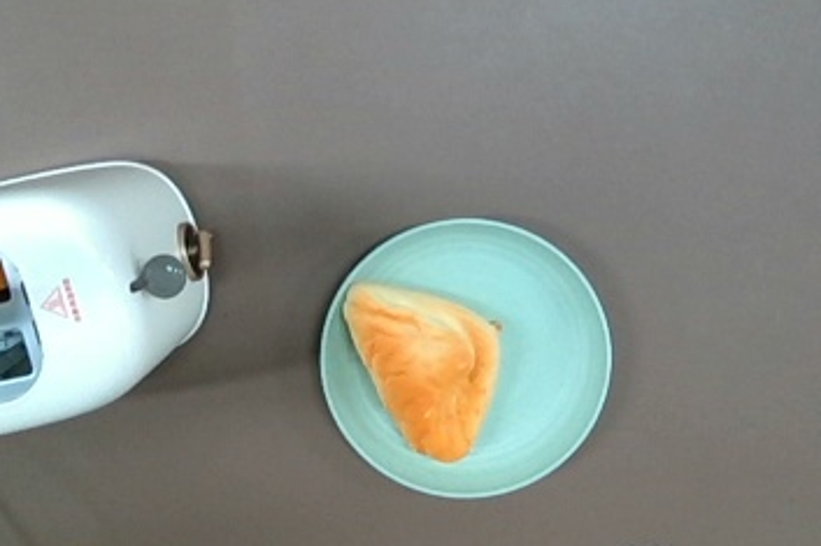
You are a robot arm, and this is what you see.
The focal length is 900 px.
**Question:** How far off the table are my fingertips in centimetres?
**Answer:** The tips are 47 cm up.

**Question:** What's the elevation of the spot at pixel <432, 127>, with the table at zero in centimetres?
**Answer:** It's 0 cm up.

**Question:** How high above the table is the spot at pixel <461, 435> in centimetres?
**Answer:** Its height is 2 cm.

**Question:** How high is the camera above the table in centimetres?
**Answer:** The camera is at 61 cm.

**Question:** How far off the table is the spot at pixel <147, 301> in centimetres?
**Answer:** Its height is 14 cm.

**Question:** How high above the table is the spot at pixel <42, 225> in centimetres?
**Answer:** Its height is 16 cm.

